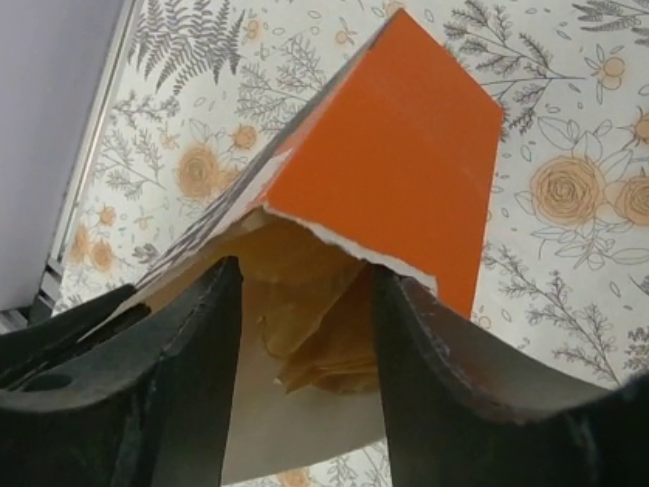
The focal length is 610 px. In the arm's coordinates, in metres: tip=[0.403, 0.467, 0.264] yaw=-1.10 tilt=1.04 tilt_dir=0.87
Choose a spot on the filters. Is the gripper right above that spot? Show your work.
Filters: at (312, 321)
Going straight down, the gripper lands at: (343, 270)
Error right in the picture: about -0.011 m
Error up in the picture: about -0.015 m
Picture right, in the arm's axes = (cos(yaw), sin(yaw)) = (cos(-1.10), sin(-1.10)) = (0.454, -0.891)
Picture up, in the arm's axes = (-sin(yaw), cos(yaw)) = (0.891, 0.454)
Move = error right * picture right + error up * picture up = -0.011 * (0.454, -0.891) + (-0.015) * (0.891, 0.454) = (-0.018, 0.003) m
New position = tip + move = (0.403, 0.467) + (-0.018, 0.003) = (0.385, 0.470) m
Length of the move = sqrt((-0.018)^2 + 0.003^2) = 0.018 m
Lined up (within 0.02 m)? 0.018 < 0.02, so yes
